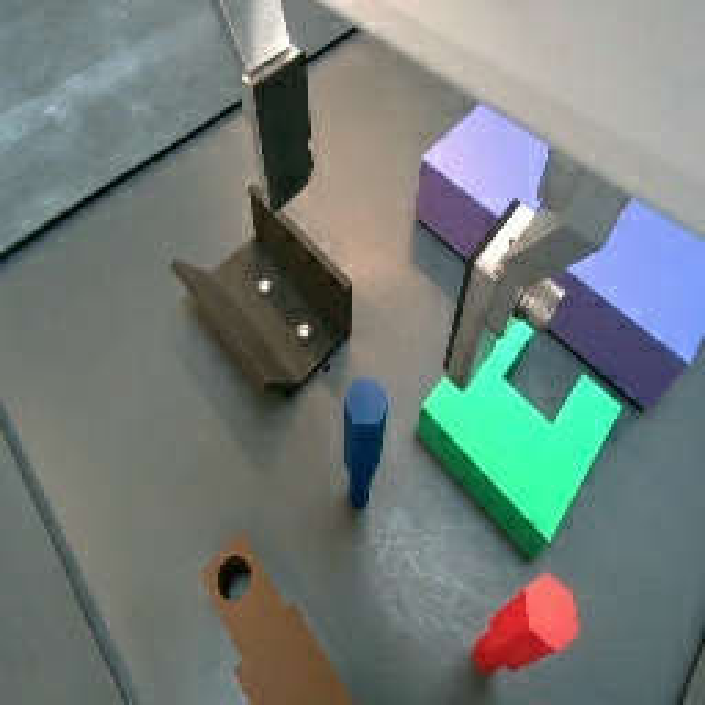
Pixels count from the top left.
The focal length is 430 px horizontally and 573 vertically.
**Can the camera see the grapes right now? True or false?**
false

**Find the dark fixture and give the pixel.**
[271, 304]

